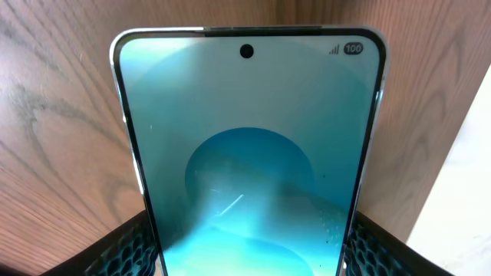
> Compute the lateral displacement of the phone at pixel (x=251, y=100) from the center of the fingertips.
Right: 0.2 centimetres
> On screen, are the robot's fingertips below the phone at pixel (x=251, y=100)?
Yes
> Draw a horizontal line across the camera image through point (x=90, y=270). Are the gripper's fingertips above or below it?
Above
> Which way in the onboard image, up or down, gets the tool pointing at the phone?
Up
